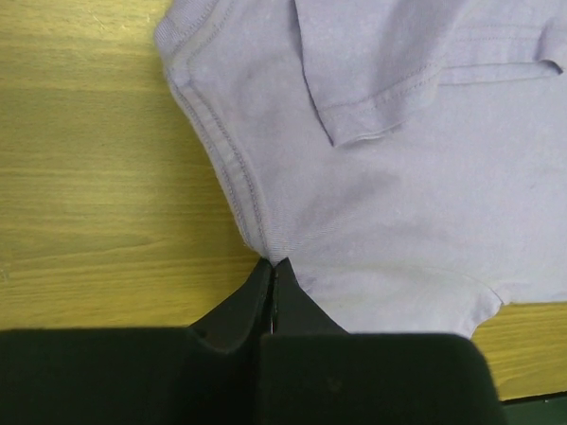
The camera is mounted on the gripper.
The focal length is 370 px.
The photo places the spot at pixel (544,419) at a depth of 37.1 cm.
Given the spot at pixel (26,346) and the spot at pixel (299,128), the farther one from the lens is the spot at pixel (299,128).
Ranking the spot at pixel (164,211) and the spot at pixel (358,309) by depth, the farther comes out as the spot at pixel (358,309).
The photo places the spot at pixel (522,226) at a depth of 25.2 cm.
The distance from the camera to the spot at pixel (326,144) comes out to 20.0 cm.
The actual distance between the spot at pixel (326,144) and the spot at pixel (522,226) is close to 15.9 cm.
